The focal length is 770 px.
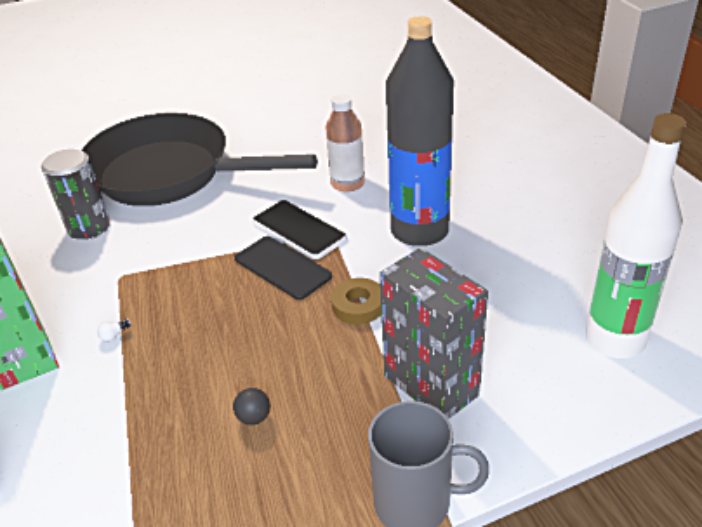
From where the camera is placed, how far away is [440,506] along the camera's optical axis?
74.2 cm

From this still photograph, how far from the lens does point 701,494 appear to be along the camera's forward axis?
177.0 centimetres

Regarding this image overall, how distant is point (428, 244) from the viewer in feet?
3.652

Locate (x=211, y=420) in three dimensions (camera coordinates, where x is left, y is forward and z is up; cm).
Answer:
(16.3, 88.8, -18.3)

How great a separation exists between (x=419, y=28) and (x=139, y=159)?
0.603 meters

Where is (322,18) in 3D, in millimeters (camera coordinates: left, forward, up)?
(62, 1760, 544)

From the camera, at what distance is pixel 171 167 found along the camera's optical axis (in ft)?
4.297

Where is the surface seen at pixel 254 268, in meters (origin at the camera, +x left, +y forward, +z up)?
(0.135, 1.084, -0.008)

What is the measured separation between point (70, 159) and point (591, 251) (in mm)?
753

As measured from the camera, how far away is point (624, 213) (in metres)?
0.815

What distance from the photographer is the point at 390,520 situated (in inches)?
29.62

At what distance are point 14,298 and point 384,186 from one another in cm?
58.3

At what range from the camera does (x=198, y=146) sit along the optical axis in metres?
1.356

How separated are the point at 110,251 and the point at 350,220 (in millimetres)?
358

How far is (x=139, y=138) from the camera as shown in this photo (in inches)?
53.84

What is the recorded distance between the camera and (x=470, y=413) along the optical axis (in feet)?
2.861
